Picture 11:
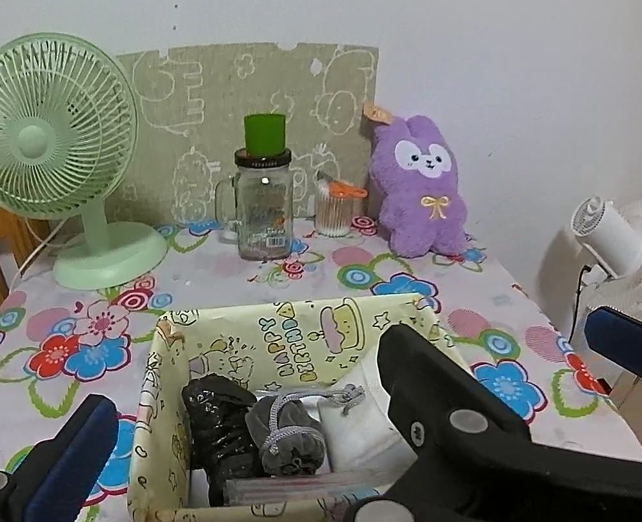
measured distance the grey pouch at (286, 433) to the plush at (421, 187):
403 millimetres
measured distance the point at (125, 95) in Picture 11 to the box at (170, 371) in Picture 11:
280 millimetres
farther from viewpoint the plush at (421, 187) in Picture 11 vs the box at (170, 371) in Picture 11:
The plush
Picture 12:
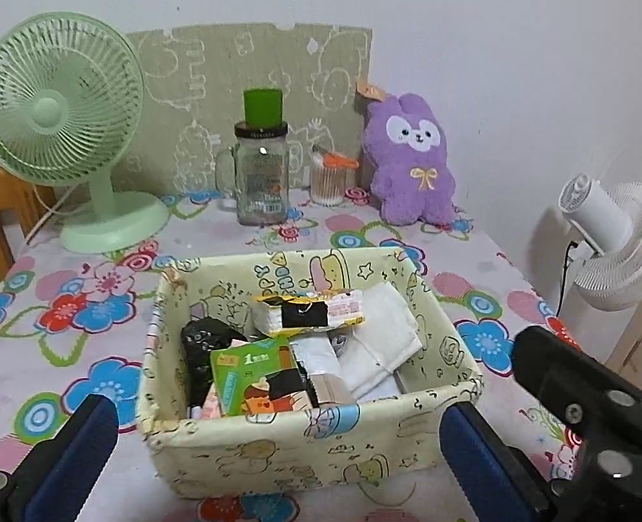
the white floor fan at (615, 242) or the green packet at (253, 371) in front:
The green packet
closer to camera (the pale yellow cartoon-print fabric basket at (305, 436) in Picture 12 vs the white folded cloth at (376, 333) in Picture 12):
The pale yellow cartoon-print fabric basket
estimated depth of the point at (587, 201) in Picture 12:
613 millimetres
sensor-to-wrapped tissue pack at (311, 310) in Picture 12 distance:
269 millimetres
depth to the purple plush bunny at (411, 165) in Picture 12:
564 millimetres
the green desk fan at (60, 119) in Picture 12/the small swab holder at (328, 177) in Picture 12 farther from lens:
The small swab holder
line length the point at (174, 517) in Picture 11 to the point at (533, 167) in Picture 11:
795 millimetres
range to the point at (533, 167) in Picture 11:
692 millimetres
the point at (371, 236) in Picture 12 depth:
546 millimetres
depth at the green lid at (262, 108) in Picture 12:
482 millimetres
